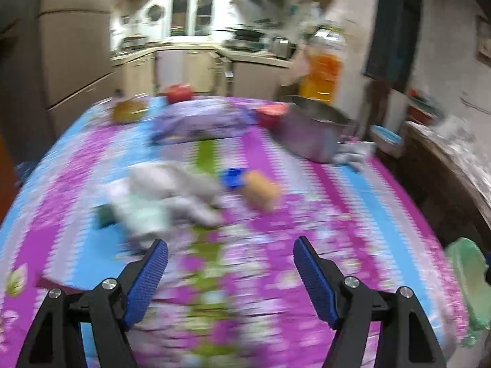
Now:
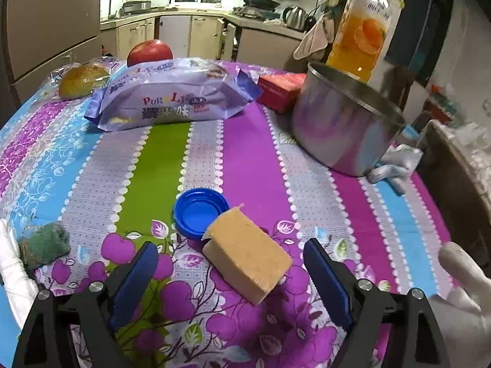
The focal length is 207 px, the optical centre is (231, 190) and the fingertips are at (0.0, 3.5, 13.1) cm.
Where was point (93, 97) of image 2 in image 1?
[147, 123]
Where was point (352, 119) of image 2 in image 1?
[313, 128]
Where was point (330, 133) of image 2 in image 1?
[303, 139]
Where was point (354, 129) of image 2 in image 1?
[317, 135]
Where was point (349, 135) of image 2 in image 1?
[314, 139]
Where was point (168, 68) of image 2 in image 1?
[201, 106]
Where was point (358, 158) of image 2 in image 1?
[321, 151]
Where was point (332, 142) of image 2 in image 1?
[304, 144]
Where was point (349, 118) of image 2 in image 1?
[311, 128]
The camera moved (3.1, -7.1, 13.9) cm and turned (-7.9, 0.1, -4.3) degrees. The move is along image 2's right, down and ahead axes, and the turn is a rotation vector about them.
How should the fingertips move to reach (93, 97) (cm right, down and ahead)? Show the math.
In image 1: (147, 123)
Lens distortion: too large to triangulate
Depth ≈ 18.8 cm
Right of the camera ≈ -16.4 cm
Down from the camera ≈ -11.1 cm
Offset = (right, down, depth) − fingertips = (-16.4, -11.1, 18.8) − (0.0, 3.5, 13.1) = (-16.4, -14.6, 5.7) cm
Between the fingers? no
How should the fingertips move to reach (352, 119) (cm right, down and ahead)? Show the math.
In image 1: (313, 128)
Lens distortion: too large to triangulate
Depth ≈ 16.8 cm
Right of the camera ≈ 11.8 cm
Down from the camera ≈ -6.9 cm
Offset = (right, down, depth) − fingertips = (11.8, -6.9, 16.8) − (0.0, 3.5, 13.1) = (11.8, -10.4, 3.7) cm
Between the fingers? no
